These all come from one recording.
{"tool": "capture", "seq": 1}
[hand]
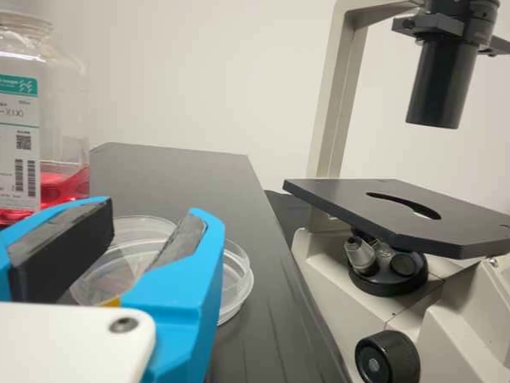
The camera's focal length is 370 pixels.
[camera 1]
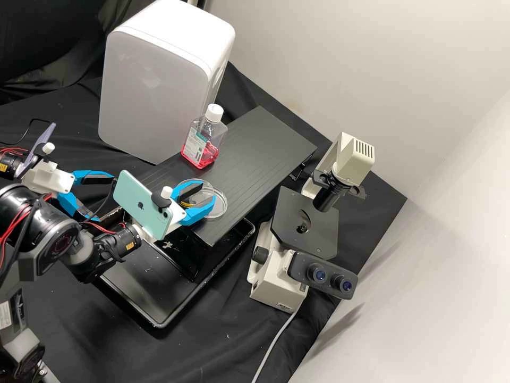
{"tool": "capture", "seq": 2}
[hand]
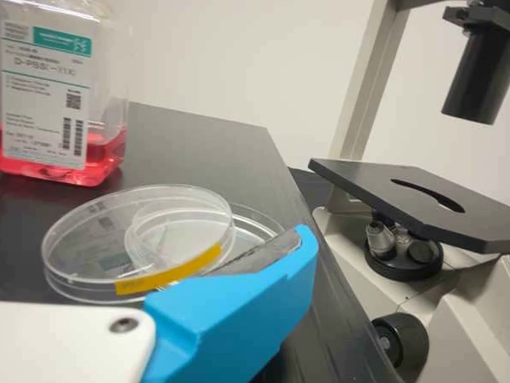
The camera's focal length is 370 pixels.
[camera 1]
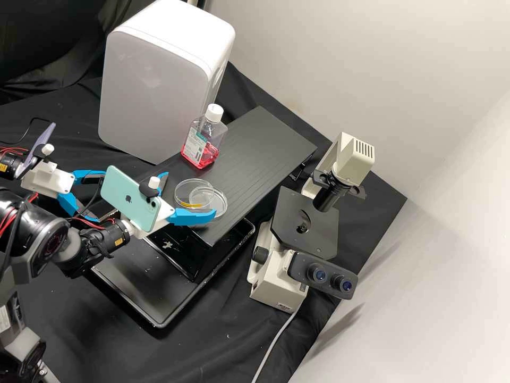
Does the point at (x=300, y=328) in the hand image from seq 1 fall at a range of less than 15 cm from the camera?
No
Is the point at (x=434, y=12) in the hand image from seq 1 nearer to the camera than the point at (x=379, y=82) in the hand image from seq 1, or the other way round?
The point at (x=434, y=12) in the hand image from seq 1
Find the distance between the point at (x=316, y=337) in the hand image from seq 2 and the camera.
17.8 cm
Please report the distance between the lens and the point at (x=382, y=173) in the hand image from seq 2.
45.2 cm
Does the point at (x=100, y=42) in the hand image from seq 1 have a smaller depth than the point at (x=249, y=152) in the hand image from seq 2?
No
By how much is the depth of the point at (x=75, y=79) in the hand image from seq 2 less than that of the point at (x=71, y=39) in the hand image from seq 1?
62.2 cm
